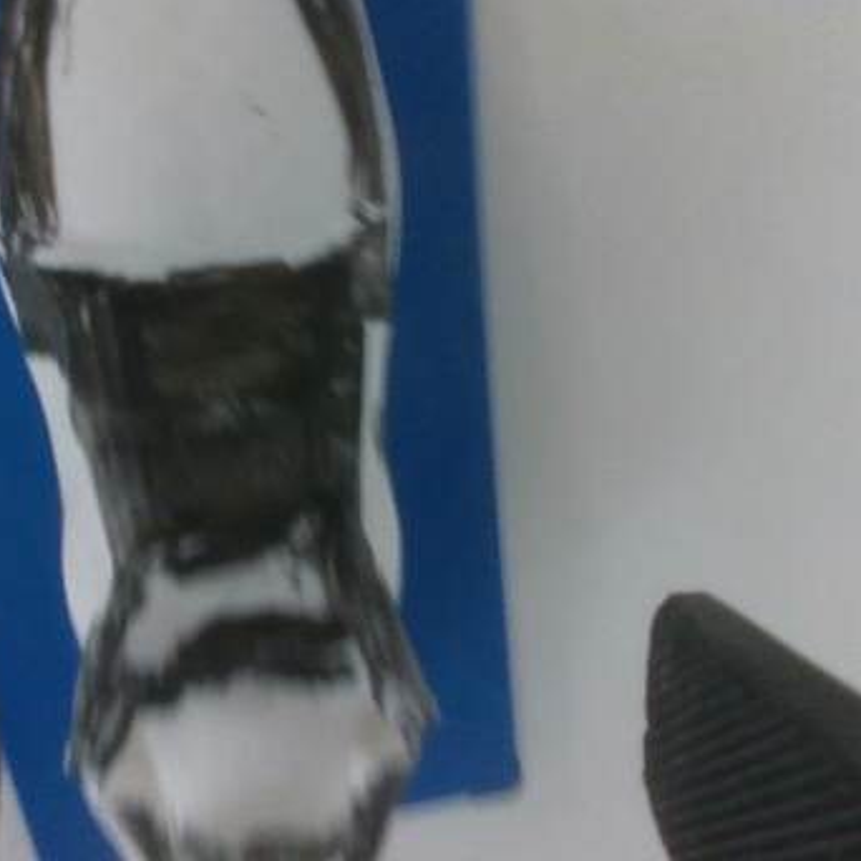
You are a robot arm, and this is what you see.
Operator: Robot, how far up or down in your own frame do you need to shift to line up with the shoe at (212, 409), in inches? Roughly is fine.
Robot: up by 1
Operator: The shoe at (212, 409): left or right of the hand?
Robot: left
